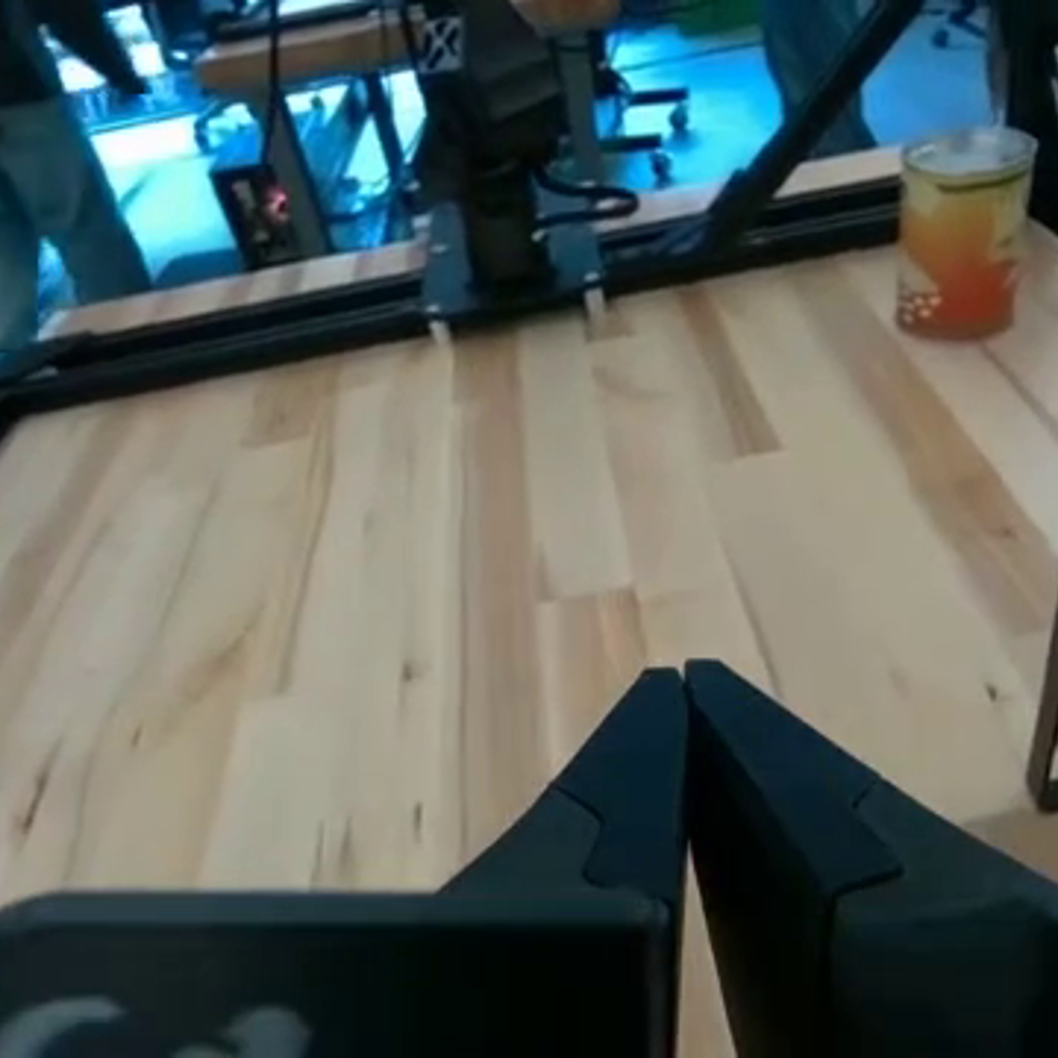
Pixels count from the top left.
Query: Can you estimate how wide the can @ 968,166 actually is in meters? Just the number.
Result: 0.065
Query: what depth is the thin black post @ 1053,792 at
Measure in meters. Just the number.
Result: 0.309
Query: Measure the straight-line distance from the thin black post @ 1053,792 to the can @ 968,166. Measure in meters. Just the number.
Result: 0.327
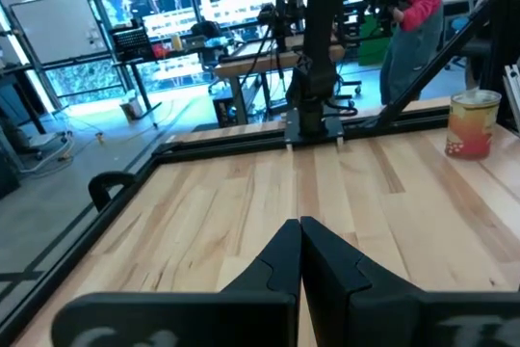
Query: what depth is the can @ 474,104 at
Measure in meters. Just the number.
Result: 0.465
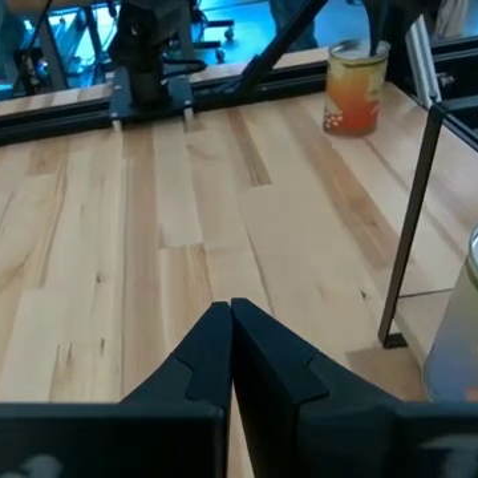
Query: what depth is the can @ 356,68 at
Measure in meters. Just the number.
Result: 0.477
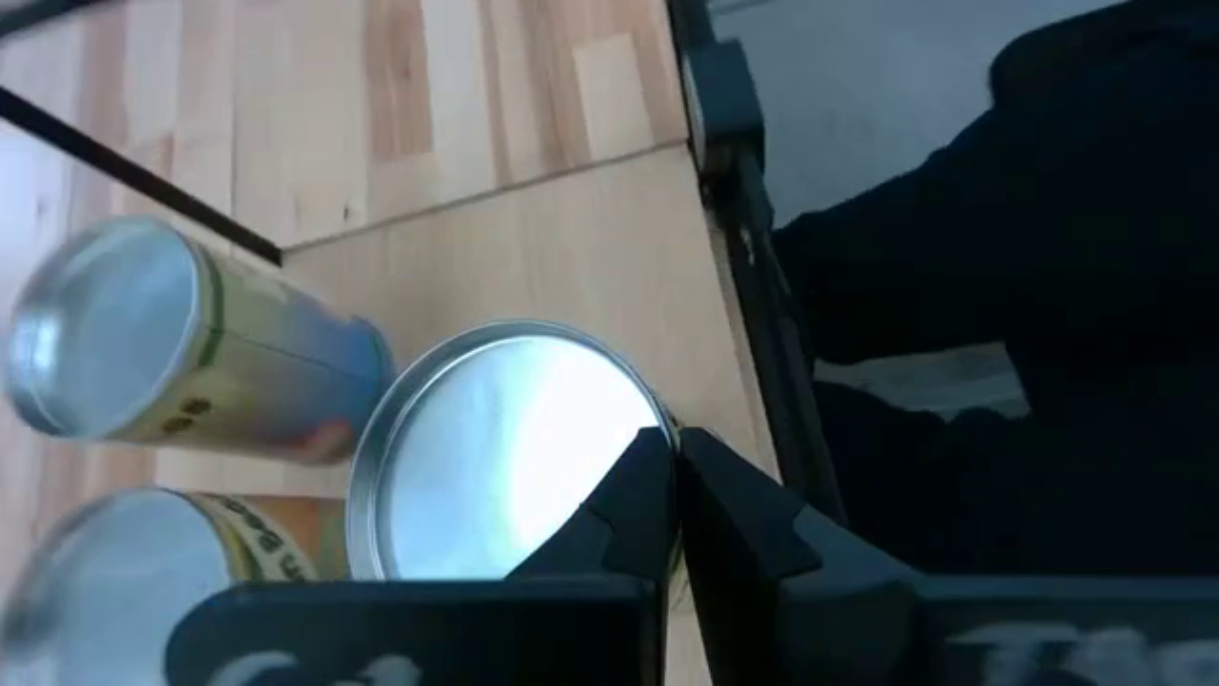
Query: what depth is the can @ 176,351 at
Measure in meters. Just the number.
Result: 0.166
